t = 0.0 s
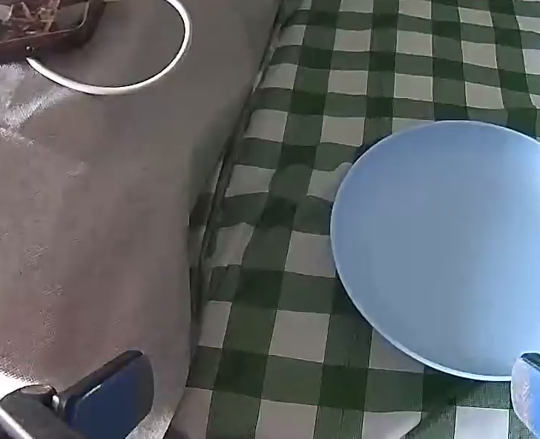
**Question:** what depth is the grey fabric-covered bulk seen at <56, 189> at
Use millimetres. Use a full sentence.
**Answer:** The grey fabric-covered bulk seen at <56, 189> sits 238 mm from the camera.

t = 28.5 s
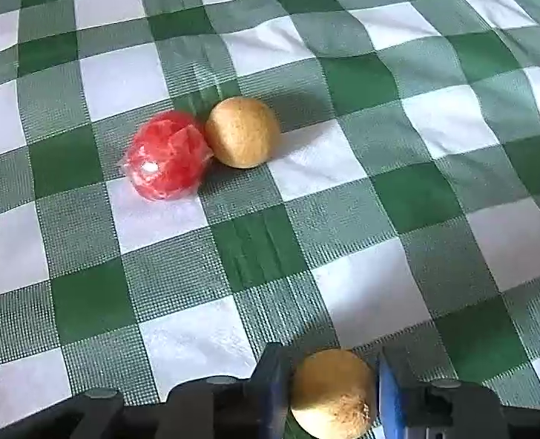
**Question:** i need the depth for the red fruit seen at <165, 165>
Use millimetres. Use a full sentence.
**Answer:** The distance from the camera to the red fruit seen at <165, 165> is 180 mm.

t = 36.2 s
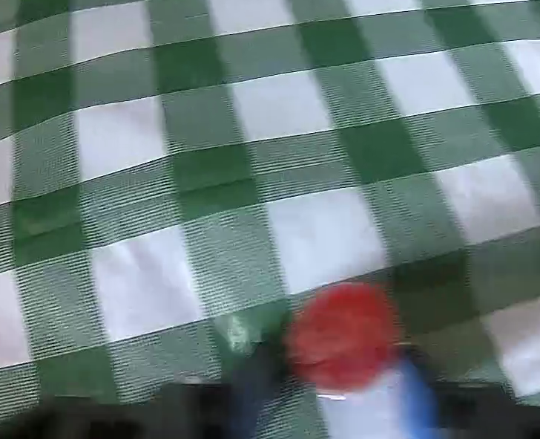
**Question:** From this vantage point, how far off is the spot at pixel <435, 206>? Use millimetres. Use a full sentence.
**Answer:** The distance between the lens and the spot at pixel <435, 206> is 178 mm.

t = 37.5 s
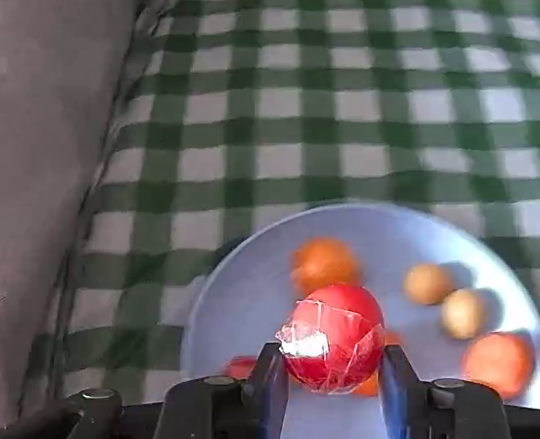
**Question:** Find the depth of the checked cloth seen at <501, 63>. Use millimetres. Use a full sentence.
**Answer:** The depth of the checked cloth seen at <501, 63> is 442 mm.

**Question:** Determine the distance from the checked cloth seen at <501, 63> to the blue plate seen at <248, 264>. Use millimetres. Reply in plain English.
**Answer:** Straight-line distance, the checked cloth seen at <501, 63> to the blue plate seen at <248, 264>: 297 mm.

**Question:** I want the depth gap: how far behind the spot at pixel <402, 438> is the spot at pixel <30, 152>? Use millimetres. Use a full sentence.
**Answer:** Taking the spot at pixel <402, 438> as the reference, the spot at pixel <30, 152> is farther away by 182 mm.

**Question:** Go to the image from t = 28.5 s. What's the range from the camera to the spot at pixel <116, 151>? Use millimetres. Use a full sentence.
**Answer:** The depth of the spot at pixel <116, 151> is 200 mm.

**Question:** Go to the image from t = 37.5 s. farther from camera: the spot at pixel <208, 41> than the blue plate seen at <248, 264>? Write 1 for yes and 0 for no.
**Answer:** 1

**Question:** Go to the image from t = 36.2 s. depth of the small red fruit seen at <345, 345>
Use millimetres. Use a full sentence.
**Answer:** The estimated depth of the small red fruit seen at <345, 345> from the camera is 142 mm.

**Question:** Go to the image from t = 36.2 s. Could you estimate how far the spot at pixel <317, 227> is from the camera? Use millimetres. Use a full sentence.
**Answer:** Looking through the camera, the spot at pixel <317, 227> is about 176 mm away.

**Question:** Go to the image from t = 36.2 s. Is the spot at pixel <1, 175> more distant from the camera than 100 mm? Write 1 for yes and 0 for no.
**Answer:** 1

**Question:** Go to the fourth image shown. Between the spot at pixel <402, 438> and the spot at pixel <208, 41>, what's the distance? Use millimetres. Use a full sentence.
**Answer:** The direct distance between the spot at pixel <402, 438> and the spot at pixel <208, 41> works out to 428 mm.

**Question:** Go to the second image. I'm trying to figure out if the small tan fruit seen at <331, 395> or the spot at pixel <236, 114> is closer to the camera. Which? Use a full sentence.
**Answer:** Comparing the small tan fruit seen at <331, 395> and the spot at pixel <236, 114>, the smaller distance from the camera belongs to the small tan fruit seen at <331, 395>.

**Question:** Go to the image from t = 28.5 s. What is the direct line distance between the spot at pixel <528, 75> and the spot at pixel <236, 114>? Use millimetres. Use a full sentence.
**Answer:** A straight line from the spot at pixel <528, 75> to the spot at pixel <236, 114> would be 132 mm long.

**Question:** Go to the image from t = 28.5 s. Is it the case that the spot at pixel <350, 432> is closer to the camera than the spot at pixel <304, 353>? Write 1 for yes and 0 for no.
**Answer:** 1

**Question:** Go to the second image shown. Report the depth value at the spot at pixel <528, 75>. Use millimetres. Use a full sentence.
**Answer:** From the lens, the spot at pixel <528, 75> is about 221 mm away.

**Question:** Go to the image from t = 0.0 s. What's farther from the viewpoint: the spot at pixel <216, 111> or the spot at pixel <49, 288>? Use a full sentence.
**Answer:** Checking the spot at pixel <216, 111> against the spot at pixel <49, 288>, the farther from the camera turns out to be the spot at pixel <216, 111>.

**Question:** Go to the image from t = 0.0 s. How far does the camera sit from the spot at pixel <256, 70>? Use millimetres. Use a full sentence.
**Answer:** From the look of it, the spot at pixel <256, 70> is 429 mm from the camera.

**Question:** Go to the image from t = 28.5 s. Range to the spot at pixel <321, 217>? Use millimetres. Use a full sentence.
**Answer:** Relative to the camera, the spot at pixel <321, 217> sits at a depth of 190 mm.

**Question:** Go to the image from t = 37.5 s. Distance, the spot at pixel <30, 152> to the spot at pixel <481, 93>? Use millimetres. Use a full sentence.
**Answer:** The spot at pixel <30, 152> and the spot at pixel <481, 93> are 342 mm apart.

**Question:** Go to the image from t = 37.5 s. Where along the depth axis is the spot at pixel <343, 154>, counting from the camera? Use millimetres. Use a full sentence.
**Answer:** The image puts the spot at pixel <343, 154> at a depth of 391 mm.

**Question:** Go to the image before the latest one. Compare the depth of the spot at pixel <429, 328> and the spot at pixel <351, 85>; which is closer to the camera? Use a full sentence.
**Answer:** For the spot at pixel <429, 328> versus the spot at pixel <351, 85>, closer to the camera is the spot at pixel <429, 328>.

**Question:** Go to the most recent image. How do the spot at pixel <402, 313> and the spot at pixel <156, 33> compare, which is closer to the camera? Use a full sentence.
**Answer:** In the comparison between the spot at pixel <402, 313> and the spot at pixel <156, 33>, the closer to the camera is the spot at pixel <402, 313>.

